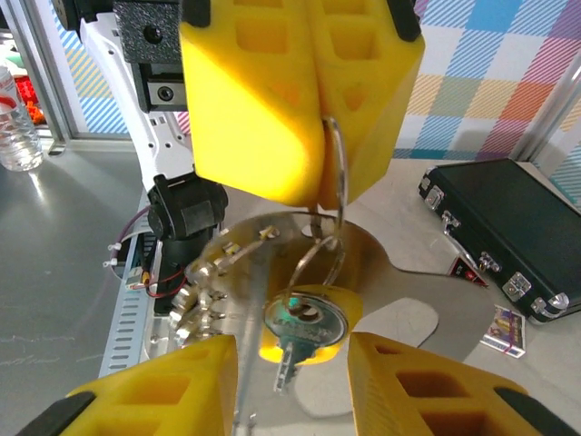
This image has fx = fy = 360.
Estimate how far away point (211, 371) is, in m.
0.071
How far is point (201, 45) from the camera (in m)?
0.065
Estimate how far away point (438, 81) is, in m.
0.716
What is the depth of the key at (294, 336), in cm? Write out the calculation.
Real size ≈ 1.9 cm
Edges: (267, 307), (312, 355)
Size in pixels = √((312 − 267)² + (355 − 307)²) = 66 px
Distance = focal length × real size / size in pixels = 360 × 1.9 / 66 = 10.4 cm
